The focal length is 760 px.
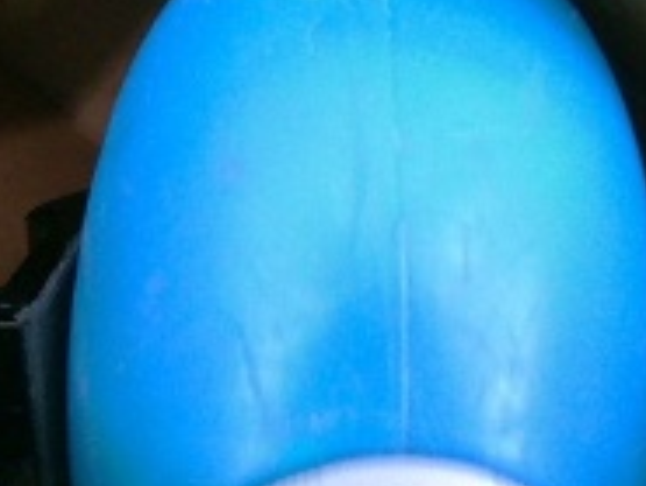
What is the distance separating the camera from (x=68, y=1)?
7.69 inches

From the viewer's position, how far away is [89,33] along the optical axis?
0.199m

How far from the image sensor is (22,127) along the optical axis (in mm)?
178

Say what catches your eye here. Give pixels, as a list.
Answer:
- blue bottle (375, 211)

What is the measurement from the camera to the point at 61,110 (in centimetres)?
20.4
